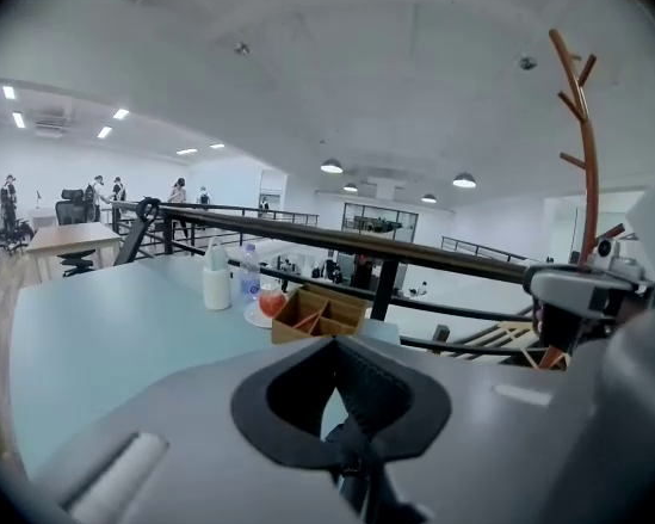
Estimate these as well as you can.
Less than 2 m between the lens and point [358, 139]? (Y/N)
N
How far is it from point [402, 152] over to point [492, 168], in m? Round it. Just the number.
2.7
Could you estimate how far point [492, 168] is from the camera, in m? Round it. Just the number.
3.5
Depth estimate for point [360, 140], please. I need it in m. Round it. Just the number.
4.4
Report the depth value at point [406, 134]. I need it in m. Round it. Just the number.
3.6
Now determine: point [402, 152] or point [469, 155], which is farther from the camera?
point [402, 152]
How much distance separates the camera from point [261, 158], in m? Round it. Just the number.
3.7
